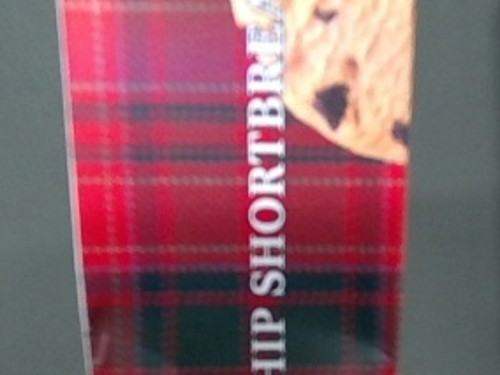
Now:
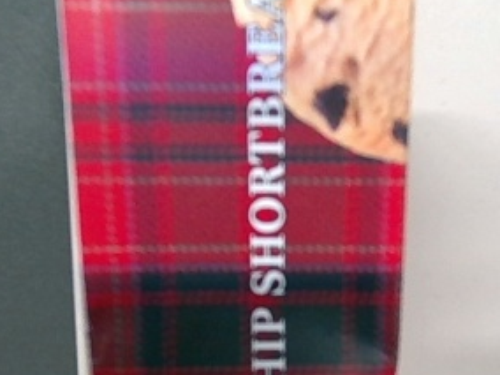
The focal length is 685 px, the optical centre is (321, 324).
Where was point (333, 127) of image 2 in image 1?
moved
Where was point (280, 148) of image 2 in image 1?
moved
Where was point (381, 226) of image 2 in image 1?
moved
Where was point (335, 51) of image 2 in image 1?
moved
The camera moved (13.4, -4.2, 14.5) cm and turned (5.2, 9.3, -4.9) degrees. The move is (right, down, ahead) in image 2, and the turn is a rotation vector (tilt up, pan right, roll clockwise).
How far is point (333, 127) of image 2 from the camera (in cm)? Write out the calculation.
Same point in image 1: it moved, so can't triangulate
Estimated depth ≈ 7.6 cm
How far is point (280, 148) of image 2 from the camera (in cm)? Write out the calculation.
Same point in image 1: it moved, so can't triangulate
Estimated depth ≈ 7.5 cm
